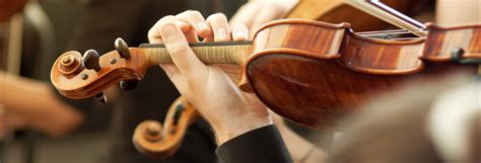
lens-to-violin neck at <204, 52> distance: 6 feet
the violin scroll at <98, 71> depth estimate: 6 feet
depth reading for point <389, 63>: 5 feet
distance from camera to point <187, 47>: 6 feet
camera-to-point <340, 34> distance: 5 feet
